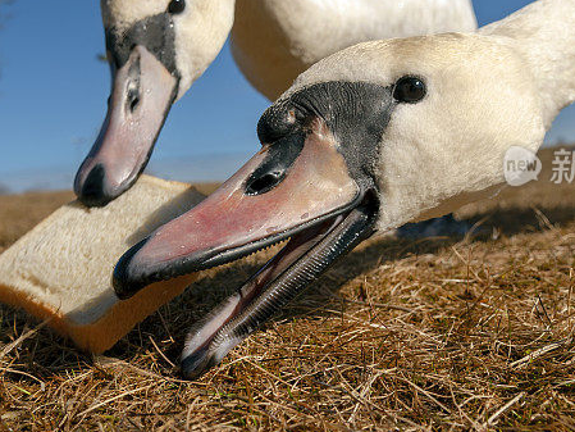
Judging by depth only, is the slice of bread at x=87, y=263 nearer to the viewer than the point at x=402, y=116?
No.

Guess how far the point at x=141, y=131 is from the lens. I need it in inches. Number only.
14

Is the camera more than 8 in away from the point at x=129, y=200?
Yes.

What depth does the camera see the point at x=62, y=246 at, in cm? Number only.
31

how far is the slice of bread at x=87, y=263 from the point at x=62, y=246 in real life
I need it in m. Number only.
0.02

